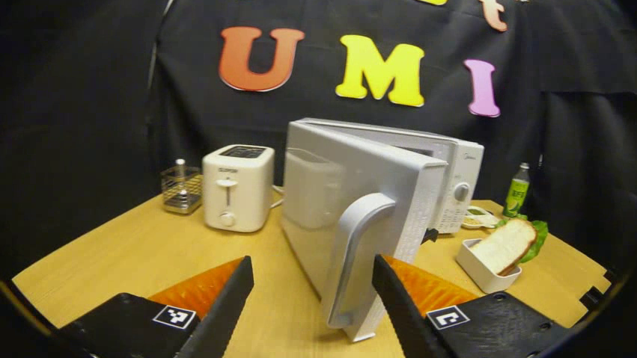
farther from lens, the spot at (x=160, y=63) or the spot at (x=462, y=158): The spot at (x=160, y=63)
the spot at (x=367, y=175) depth (from camera): 18 cm
the spot at (x=337, y=64) camera depth: 78 cm
sensor-to-spot at (x=275, y=293) distance: 29 cm
the spot at (x=232, y=297) z-depth: 10 cm
depth reading for the spot at (x=506, y=155): 86 cm
